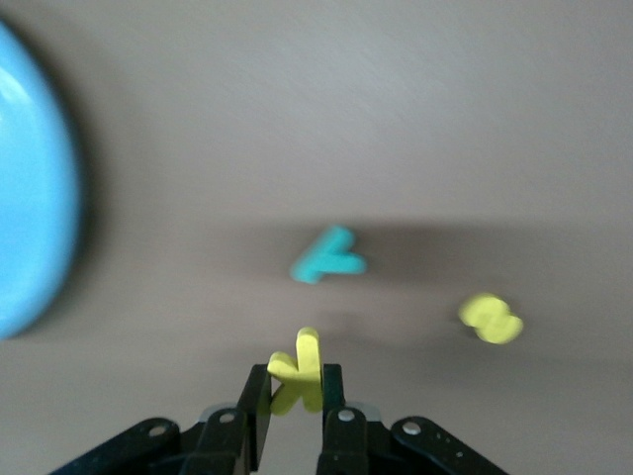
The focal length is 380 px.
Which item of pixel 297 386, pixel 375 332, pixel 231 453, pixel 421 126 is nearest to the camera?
pixel 231 453

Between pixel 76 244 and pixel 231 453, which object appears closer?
pixel 231 453

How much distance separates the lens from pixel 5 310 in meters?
0.21

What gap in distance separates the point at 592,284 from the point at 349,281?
0.12 metres

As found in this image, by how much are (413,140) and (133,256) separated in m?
0.16

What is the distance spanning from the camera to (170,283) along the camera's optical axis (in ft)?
0.70

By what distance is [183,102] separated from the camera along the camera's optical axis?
0.19 m

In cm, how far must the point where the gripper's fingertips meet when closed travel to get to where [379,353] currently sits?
6.1

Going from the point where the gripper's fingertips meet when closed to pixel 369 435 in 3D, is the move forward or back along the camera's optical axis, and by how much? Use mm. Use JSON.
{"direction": "back", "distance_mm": 50}

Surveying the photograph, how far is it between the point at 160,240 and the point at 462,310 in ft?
0.54

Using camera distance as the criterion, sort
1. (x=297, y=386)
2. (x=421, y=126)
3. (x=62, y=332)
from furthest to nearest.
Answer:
(x=62, y=332) > (x=421, y=126) > (x=297, y=386)

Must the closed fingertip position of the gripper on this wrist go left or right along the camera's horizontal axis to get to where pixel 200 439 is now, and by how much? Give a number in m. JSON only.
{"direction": "left", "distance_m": 0.022}

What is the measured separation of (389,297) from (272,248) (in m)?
0.07

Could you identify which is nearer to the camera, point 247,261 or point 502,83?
point 502,83

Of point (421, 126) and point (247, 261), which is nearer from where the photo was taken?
point (421, 126)

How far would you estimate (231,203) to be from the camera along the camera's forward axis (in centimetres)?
20.1

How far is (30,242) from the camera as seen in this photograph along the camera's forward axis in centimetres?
21.0

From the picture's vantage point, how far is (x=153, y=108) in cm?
19.6

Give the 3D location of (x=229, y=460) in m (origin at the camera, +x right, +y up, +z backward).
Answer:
(-0.021, -0.052, -0.090)

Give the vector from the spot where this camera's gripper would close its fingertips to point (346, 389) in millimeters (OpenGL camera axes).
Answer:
(26, -20, -50)

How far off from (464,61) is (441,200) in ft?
0.21

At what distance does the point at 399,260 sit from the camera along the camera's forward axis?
0.20 m

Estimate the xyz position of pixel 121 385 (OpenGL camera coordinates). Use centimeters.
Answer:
(-12.2, -8.8, -23.4)

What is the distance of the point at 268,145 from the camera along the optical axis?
0.19 meters

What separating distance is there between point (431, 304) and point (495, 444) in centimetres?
8.9

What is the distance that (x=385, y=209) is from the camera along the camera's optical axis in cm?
19.2

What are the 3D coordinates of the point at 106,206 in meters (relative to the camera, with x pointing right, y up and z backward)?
(-0.117, 0.020, -0.209)
